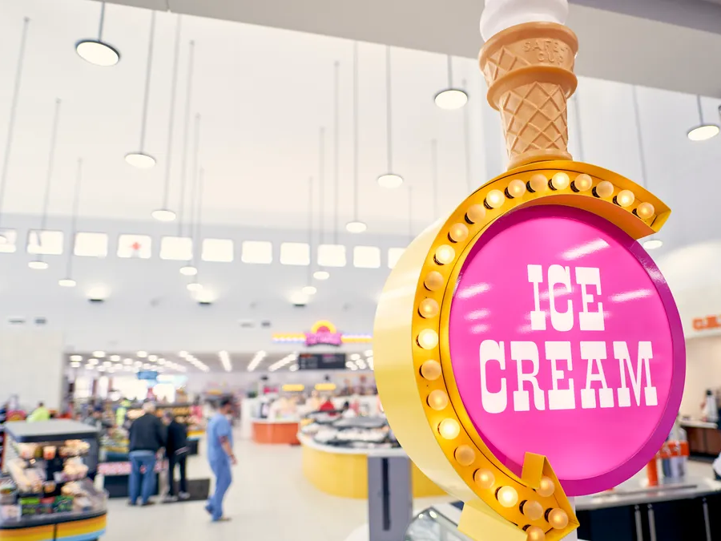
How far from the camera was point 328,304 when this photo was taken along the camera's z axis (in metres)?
19.0

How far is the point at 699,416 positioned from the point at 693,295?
9.64 ft

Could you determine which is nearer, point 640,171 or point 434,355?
point 434,355

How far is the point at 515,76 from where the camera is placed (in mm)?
989

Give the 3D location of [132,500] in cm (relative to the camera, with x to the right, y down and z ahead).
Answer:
(-374, 379, 949)

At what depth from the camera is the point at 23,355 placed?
16486 mm

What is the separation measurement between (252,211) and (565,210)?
17.1 meters

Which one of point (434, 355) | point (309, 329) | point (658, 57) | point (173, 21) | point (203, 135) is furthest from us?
point (309, 329)

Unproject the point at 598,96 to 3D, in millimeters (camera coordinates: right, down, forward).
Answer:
(4872, -3565, 11096)

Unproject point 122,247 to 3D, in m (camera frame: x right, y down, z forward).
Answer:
(-7.29, -0.72, 17.72)

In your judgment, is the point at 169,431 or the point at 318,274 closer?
the point at 169,431

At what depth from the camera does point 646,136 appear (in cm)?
1144

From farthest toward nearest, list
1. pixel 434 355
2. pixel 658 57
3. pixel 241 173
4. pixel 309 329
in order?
pixel 309 329, pixel 241 173, pixel 658 57, pixel 434 355

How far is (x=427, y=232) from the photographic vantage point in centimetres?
89

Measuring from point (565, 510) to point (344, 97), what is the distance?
10.1m

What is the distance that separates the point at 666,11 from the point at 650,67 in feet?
1.71

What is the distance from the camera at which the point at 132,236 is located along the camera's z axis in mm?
17842

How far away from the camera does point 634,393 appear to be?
947mm

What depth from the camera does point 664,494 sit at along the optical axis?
14.9ft

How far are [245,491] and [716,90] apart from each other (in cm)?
959

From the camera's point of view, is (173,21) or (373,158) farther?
(373,158)

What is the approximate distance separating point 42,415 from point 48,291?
6.33 m

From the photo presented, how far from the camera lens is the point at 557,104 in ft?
3.25
